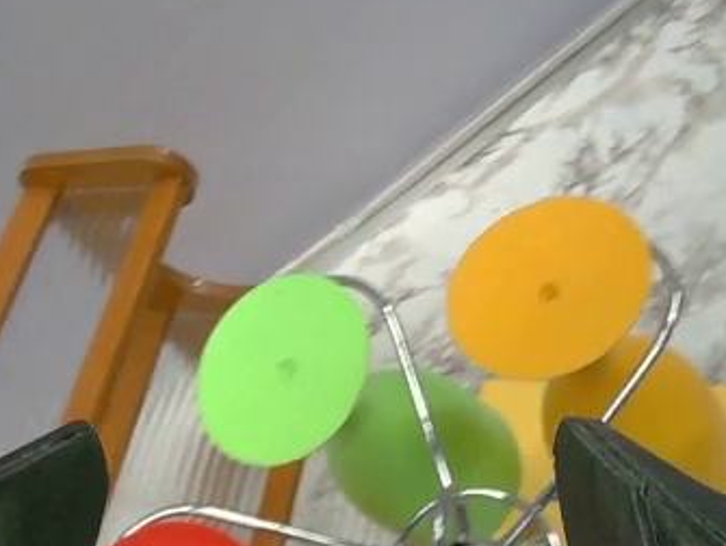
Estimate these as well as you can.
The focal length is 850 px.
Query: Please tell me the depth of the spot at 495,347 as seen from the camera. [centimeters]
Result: The camera is 29.4 cm from the spot at 495,347.
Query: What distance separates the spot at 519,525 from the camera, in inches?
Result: Maybe 10.5 in.
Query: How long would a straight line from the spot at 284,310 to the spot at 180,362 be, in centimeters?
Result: 28.3 cm or so.
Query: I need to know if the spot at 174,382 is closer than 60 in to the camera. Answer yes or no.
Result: yes
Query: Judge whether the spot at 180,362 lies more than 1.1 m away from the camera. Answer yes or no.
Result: no
